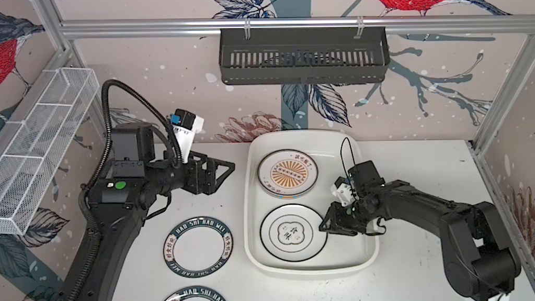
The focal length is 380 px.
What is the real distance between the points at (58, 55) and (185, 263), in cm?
61.2
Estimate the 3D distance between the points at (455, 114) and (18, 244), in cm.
123.4
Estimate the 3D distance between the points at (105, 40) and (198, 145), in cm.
40.9
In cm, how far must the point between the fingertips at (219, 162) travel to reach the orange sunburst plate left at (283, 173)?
37.4
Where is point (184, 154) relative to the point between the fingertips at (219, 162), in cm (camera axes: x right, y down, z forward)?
-5.3, -1.0, -8.4
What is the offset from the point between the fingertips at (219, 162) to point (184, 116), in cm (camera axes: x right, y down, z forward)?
-4.6, -7.5, -11.0
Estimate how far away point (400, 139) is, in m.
1.261
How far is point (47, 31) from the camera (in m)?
0.927
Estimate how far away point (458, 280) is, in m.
0.579
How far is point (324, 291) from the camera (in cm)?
92.3
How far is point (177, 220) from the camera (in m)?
1.071
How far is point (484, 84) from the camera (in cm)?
108.7
